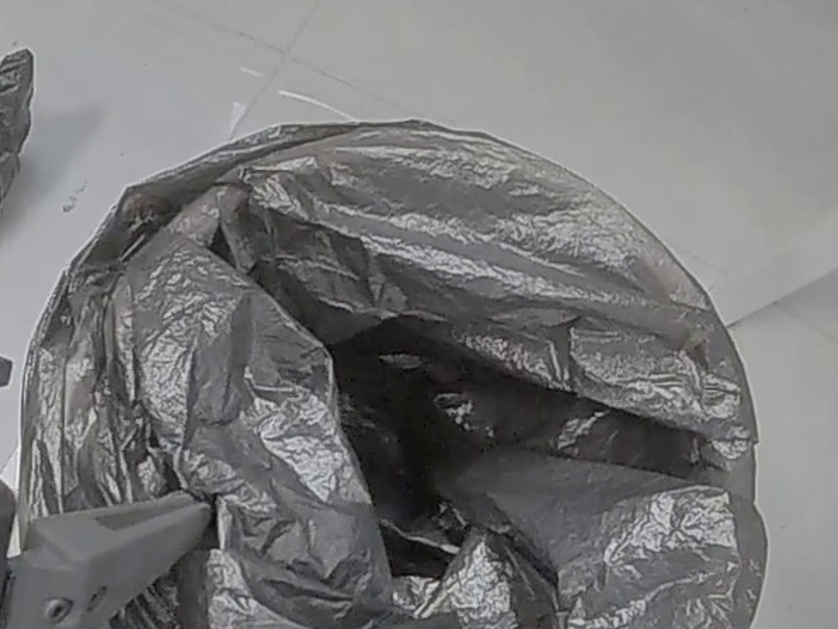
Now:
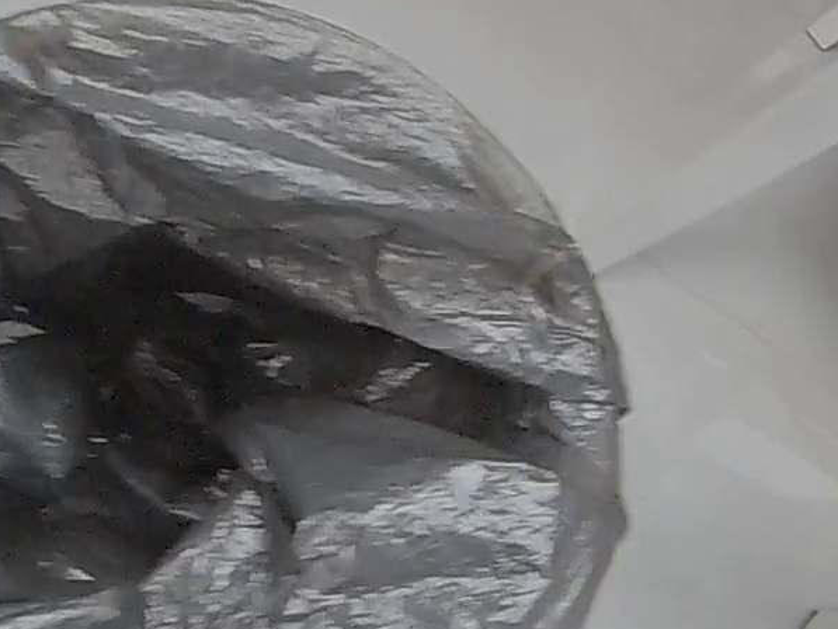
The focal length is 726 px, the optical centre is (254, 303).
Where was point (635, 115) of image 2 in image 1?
[769, 170]
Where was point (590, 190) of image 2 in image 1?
[730, 243]
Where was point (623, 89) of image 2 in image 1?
[758, 146]
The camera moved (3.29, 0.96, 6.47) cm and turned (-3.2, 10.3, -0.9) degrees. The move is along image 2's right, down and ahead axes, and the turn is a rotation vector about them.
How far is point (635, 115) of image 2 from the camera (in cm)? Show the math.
Same point in image 1: (769, 170)
Lens distortion: too large to triangulate
Depth ≈ 48.7 cm
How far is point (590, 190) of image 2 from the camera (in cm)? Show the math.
Same point in image 1: (730, 243)
Lens distortion: too large to triangulate
Depth ≈ 47.1 cm
